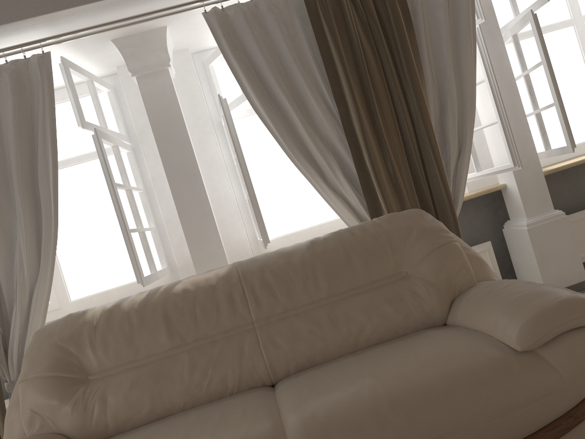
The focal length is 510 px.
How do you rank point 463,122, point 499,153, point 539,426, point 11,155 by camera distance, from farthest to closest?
1. point 499,153
2. point 463,122
3. point 11,155
4. point 539,426

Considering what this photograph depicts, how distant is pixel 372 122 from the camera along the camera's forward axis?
2737 millimetres

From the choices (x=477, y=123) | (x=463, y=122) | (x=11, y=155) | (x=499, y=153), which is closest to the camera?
(x=11, y=155)

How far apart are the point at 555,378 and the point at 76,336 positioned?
5.39 ft

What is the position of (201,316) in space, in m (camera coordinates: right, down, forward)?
(-0.35, 0.37, 1.94)

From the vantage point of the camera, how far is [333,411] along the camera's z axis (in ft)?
4.69

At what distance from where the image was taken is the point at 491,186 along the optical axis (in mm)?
3564

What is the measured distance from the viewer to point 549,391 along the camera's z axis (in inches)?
55.5

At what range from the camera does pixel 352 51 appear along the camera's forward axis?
9.03 feet

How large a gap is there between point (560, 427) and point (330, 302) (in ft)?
2.79

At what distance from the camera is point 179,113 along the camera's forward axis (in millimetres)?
3049

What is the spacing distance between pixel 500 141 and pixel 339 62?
51.9 inches

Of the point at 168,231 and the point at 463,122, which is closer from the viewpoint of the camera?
the point at 463,122

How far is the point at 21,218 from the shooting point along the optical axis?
2.57 meters

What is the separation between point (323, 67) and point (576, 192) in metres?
2.22

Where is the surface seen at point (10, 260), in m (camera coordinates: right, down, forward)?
(-1.46, 0.21, 2.62)

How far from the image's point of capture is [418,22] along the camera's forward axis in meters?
2.84

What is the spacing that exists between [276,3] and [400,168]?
1.13 meters

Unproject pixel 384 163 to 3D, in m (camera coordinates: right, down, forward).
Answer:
(0.49, -0.30, 2.72)

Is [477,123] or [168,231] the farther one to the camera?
[477,123]

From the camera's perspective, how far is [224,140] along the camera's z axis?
11.6 feet

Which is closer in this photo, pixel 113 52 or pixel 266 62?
pixel 266 62

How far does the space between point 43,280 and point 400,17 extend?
92.3 inches
